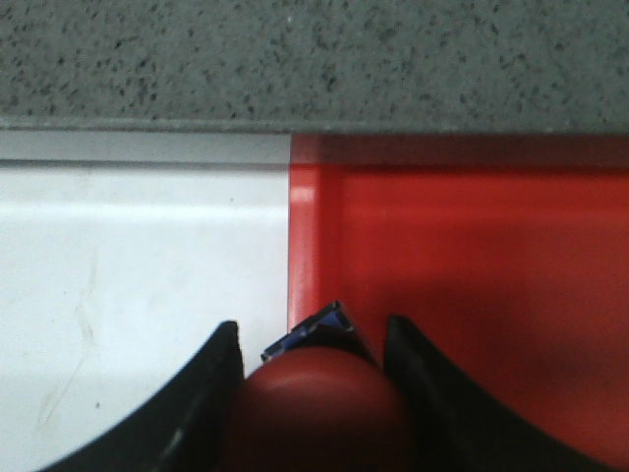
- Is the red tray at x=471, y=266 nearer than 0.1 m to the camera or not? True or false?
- False.
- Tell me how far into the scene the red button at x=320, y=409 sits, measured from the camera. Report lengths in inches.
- ~3.3 in.
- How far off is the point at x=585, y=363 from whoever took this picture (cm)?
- ~22.2 cm.
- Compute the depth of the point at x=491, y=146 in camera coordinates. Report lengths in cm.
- ~16.5 cm.
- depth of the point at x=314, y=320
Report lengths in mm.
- ~116 mm.
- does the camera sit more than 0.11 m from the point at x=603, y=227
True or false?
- True.
